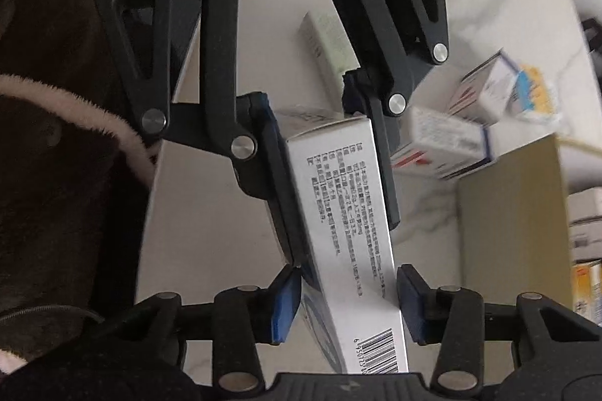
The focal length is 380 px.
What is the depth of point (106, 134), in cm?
23.3
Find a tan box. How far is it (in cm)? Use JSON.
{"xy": [513, 203], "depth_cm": 27.4}
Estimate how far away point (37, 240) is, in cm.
18.1
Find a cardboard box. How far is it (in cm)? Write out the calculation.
Location: (349, 300)
Edges: (309, 246), (389, 235)
Span in the image = sqrt((389 - 309)^2 + (246 - 235)^2) = 81 px
Actual span ≈ 2.9 cm
Depth = focal length * actual span / span in the image = 380 * 2.9 / 81 = 13.6 cm
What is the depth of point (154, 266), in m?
0.222
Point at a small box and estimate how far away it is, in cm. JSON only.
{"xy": [446, 147], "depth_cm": 26.3}
